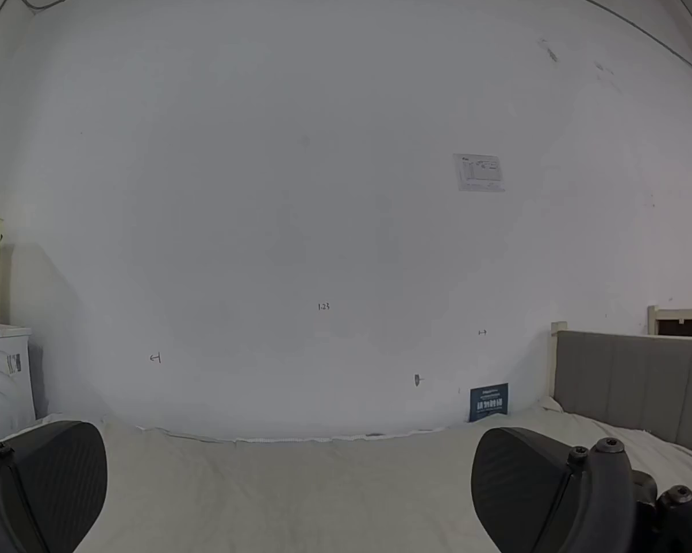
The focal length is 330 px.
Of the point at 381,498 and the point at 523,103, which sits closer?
the point at 381,498

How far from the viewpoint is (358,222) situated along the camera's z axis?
1181 millimetres

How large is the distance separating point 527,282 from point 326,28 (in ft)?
4.689

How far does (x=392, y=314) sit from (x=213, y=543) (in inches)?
35.56

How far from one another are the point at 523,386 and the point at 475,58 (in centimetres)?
150.4

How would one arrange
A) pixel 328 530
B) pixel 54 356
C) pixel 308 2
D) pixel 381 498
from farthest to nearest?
pixel 308 2 > pixel 54 356 > pixel 381 498 > pixel 328 530

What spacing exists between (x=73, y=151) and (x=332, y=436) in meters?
1.677

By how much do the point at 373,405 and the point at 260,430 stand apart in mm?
417

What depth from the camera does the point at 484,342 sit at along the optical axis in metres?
1.196

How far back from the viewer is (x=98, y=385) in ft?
3.343

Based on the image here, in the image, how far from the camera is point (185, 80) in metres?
1.152

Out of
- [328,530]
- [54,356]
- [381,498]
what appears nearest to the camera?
[328,530]

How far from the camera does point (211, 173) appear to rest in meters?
1.135

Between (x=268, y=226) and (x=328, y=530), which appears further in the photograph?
(x=268, y=226)

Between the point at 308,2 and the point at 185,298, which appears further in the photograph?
the point at 308,2

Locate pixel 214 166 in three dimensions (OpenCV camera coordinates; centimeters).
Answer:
(-49.6, -42.5, 113.8)

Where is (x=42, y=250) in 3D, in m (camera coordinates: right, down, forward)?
(-1.358, -0.110, 1.034)

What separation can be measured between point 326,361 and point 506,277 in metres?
0.774

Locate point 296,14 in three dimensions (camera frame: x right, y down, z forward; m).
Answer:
(-0.186, -1.266, 1.236)

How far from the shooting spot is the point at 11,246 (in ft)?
3.302

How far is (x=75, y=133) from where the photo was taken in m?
1.083

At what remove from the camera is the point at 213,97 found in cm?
115.8

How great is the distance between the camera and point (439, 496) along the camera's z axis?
2.088 ft
